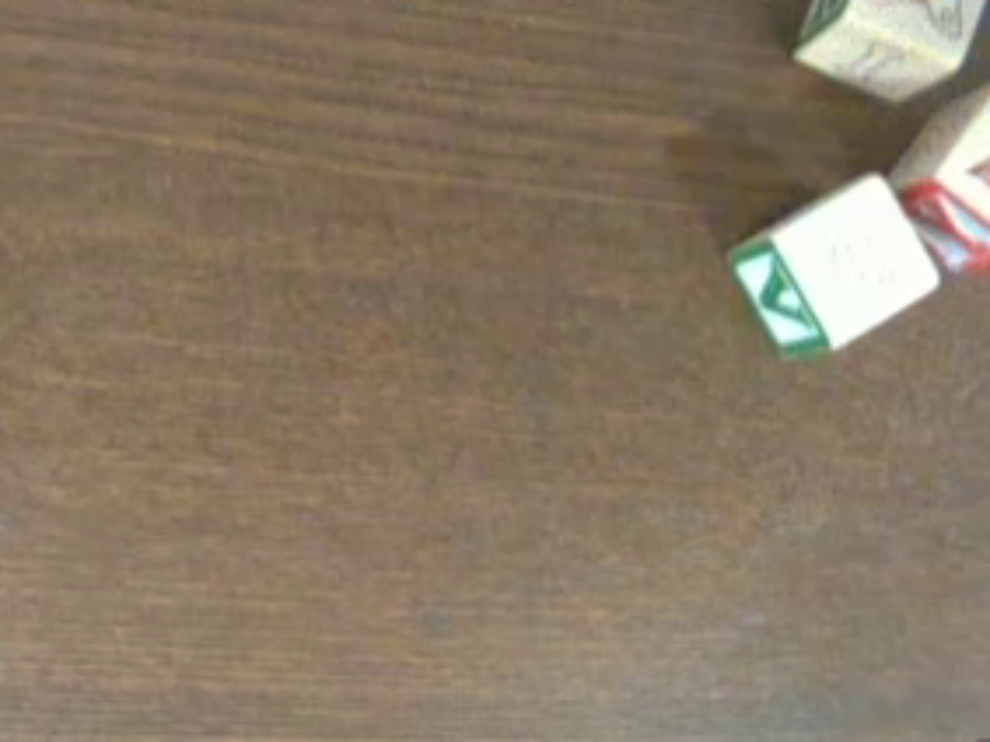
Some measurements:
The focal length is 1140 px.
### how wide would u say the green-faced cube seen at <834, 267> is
3.9 cm

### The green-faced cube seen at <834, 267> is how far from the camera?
25.7 cm

